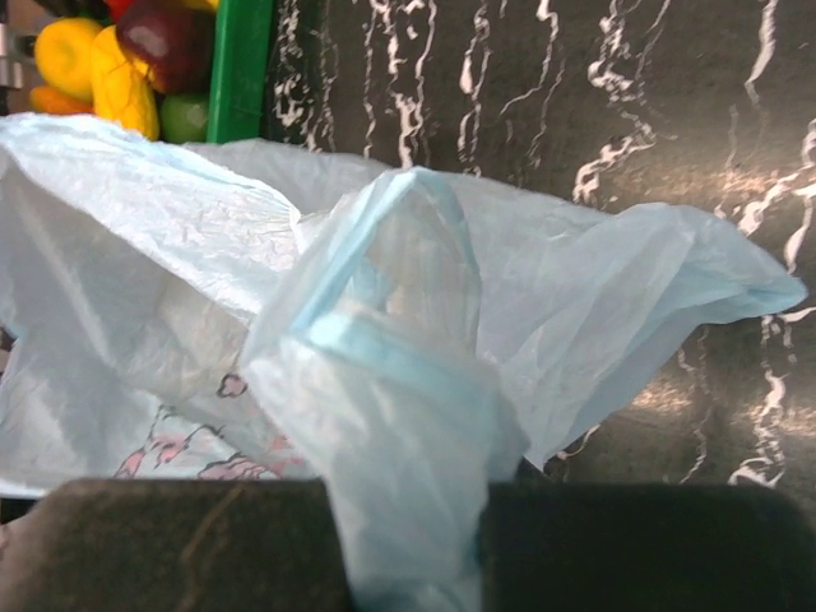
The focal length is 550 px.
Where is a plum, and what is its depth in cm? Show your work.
Pixel: (163, 31)
Endpoints: (120, 47), (213, 47)
Span in pixels = 213 − 120 = 93 px
Actual span ≈ 7.0 cm
Depth = focal length × actual span ÷ span in pixels = 550 × 7.0 ÷ 93 = 41.4 cm
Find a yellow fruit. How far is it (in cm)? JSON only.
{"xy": [63, 45], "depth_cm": 48.9}
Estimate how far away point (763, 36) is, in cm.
32.7
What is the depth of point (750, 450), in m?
0.35
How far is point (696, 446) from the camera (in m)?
0.37
